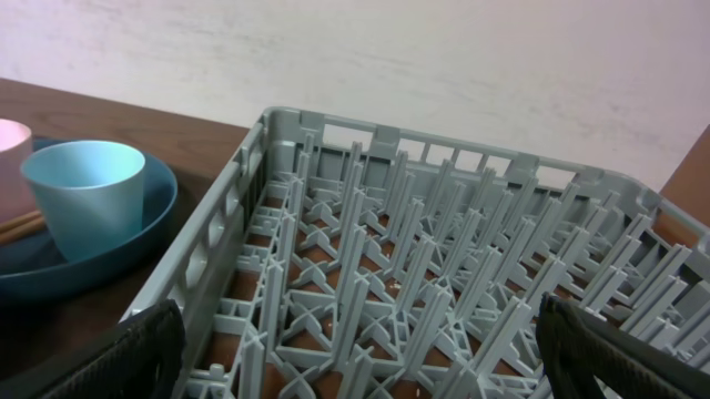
Input: Say someone nudges the light blue cup straight away from the middle of the picture. Would it slide right or left?
Output: left
Input: Is the statement 'the light blue cup is to the left of the gripper, as the camera sees it' true or false?
Output: true
